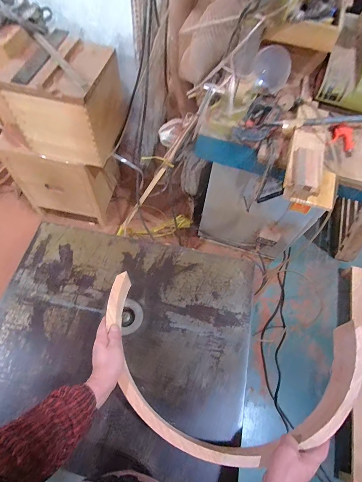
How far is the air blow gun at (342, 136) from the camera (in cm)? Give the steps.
Edge pixels: (346, 124), (346, 154)
Physical size: about 10.3 cm
Size in pixels = 154 - 124 = 30 px
Focal length: about 260 px
Distance from the camera = focal length * physical size / size in pixels = 260 * 10.3 / 30 = 89.3 cm
